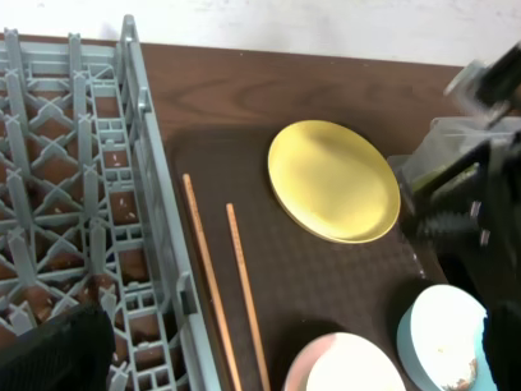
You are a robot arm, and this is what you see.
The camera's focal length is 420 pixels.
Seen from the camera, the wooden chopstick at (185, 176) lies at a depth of 46.4cm.
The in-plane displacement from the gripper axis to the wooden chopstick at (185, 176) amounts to 12.0cm to the left and 13.2cm down.
